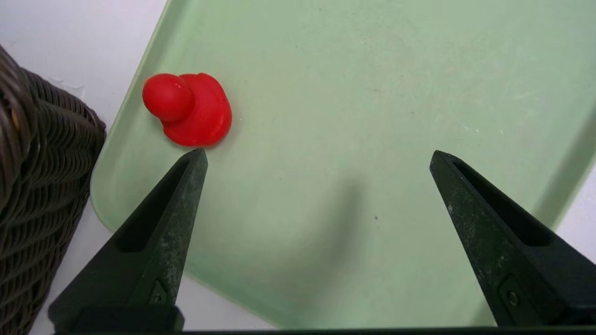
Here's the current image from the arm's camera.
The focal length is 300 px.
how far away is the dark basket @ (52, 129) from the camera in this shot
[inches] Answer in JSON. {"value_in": 5.8}
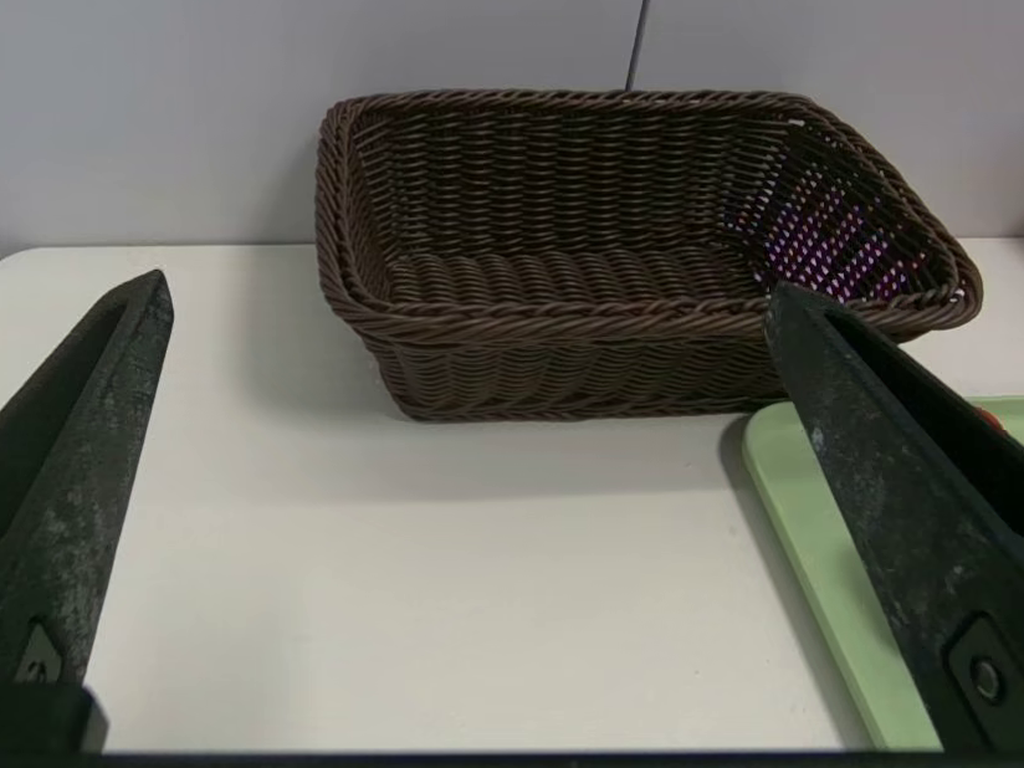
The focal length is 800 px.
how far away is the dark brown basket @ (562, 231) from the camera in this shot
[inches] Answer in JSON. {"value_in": 20.0}
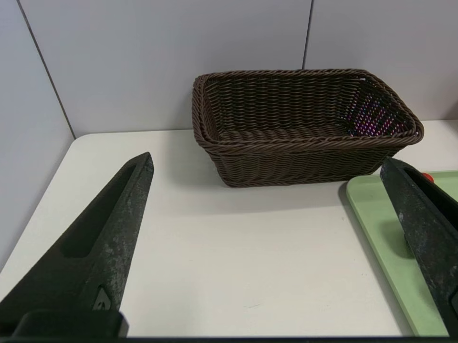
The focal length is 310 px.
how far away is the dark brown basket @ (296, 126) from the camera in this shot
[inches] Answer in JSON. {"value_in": 21.6}
